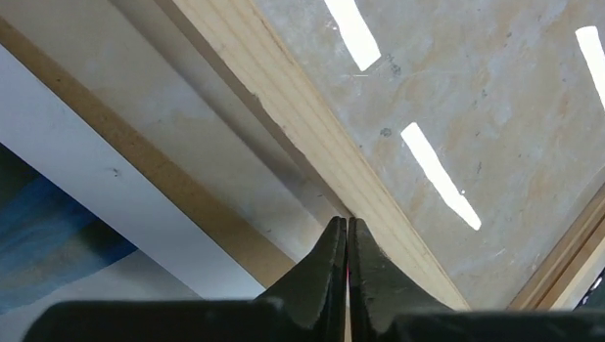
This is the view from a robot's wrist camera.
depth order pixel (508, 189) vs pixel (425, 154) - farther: Pixel (508, 189).
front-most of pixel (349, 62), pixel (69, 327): Pixel (69, 327).
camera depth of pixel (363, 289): 8.4 centimetres.
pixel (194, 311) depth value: 3.5 centimetres.
